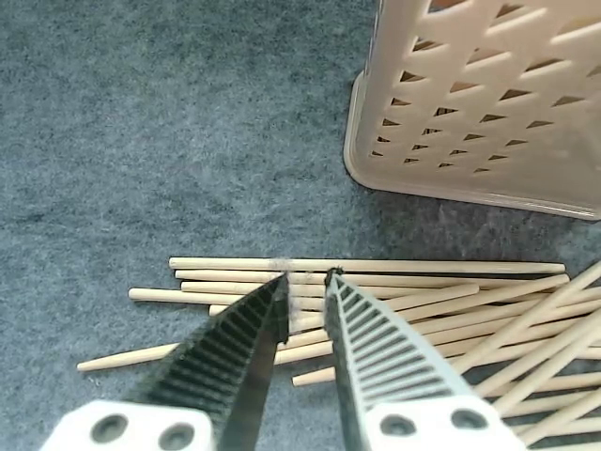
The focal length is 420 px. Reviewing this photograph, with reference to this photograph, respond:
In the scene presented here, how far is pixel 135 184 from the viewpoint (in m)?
0.22

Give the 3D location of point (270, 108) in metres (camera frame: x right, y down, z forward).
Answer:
(-0.016, -0.064, 0.236)

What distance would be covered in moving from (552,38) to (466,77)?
2.5 centimetres

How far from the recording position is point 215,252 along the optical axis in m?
0.21

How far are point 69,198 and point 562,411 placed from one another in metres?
0.26

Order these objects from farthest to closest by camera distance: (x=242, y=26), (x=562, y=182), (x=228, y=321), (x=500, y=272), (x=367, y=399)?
(x=242, y=26) → (x=500, y=272) → (x=562, y=182) → (x=228, y=321) → (x=367, y=399)

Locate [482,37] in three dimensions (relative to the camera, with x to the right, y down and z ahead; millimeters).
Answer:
(46, -47, 108)

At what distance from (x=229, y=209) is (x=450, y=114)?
0.391 feet

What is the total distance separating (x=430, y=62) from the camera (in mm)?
122

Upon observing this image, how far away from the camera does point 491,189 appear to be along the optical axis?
208mm

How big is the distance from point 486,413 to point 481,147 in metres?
0.12

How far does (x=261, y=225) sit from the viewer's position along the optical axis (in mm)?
218

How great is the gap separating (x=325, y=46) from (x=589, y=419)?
0.23 meters

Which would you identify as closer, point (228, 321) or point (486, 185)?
point (228, 321)

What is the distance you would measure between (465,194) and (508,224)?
0.090 feet

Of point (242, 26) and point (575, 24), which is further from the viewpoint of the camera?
point (242, 26)

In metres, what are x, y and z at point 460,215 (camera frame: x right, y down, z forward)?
(0.083, -0.005, 0.218)

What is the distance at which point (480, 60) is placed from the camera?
0.12 m

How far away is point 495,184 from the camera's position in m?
0.20

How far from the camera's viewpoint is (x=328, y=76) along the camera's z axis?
240 millimetres

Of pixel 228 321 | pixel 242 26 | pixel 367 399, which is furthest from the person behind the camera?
pixel 242 26

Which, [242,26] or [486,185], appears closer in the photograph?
[486,185]

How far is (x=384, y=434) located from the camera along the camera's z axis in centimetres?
7.2
